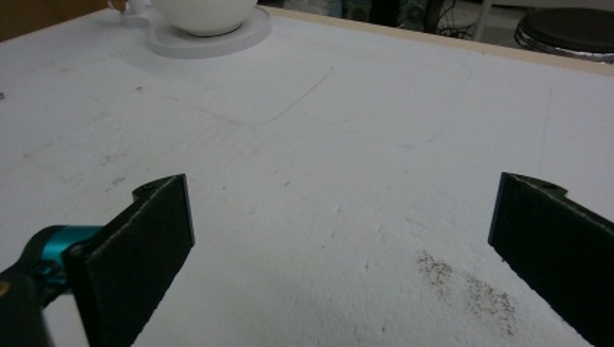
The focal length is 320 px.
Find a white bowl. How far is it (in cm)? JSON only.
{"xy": [206, 18], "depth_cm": 36.1}
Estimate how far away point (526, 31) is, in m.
0.881
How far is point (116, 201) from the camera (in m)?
0.218
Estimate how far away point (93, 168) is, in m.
0.245
